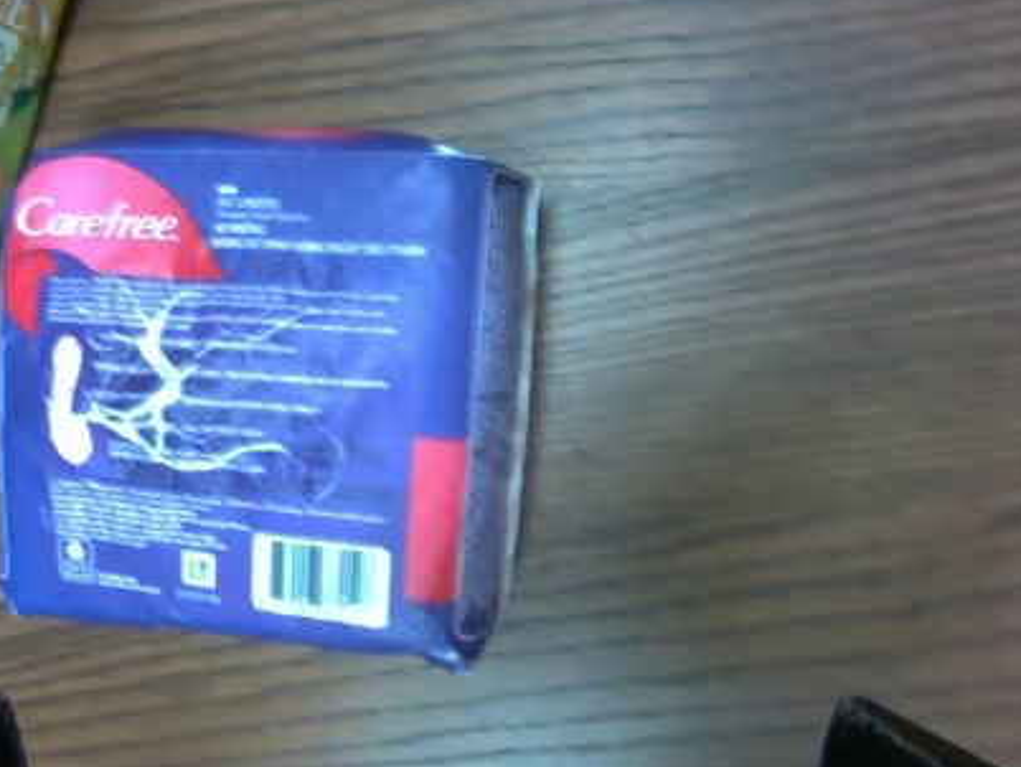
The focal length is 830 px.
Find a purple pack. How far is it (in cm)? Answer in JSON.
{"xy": [267, 306], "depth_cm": 18.2}
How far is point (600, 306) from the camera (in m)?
0.221
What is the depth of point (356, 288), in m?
0.179
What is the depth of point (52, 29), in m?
0.238
